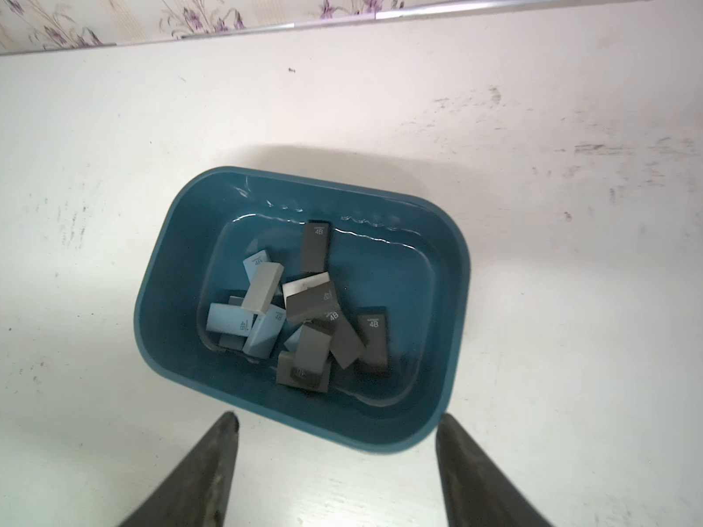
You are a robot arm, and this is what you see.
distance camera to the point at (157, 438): 26.9 cm
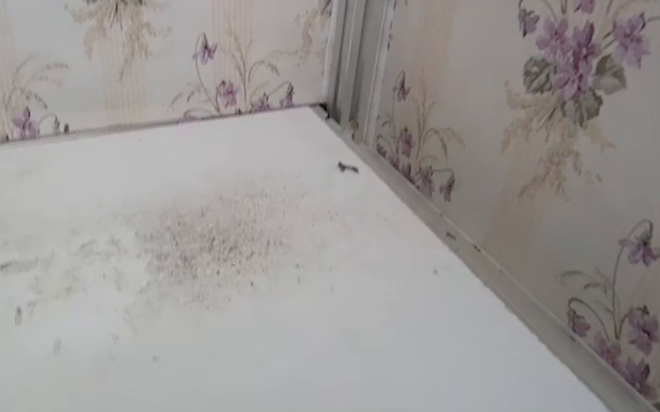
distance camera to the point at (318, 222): 39.0 cm
